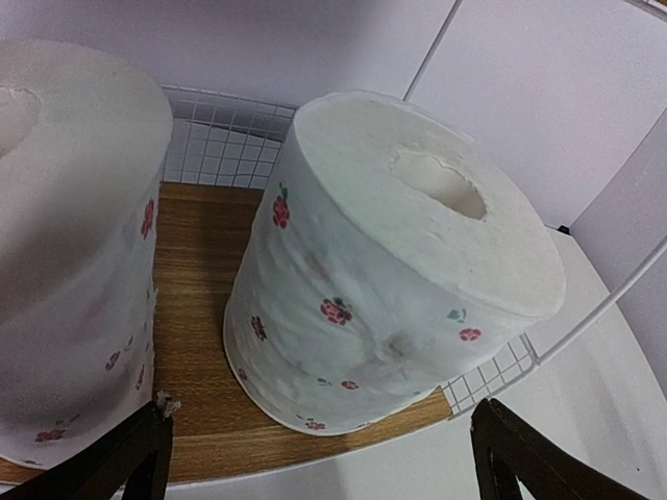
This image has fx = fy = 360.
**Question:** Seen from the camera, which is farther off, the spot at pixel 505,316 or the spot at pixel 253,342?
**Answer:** The spot at pixel 253,342, it's more distant.

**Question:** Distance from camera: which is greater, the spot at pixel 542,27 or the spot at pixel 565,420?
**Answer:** The more distant is the spot at pixel 542,27.

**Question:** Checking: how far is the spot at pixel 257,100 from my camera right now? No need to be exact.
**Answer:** Approximately 34 cm.

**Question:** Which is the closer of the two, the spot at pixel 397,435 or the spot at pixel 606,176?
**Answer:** I'd say the spot at pixel 397,435.

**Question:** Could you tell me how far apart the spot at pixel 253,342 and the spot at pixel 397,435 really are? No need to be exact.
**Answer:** Approximately 11 cm.

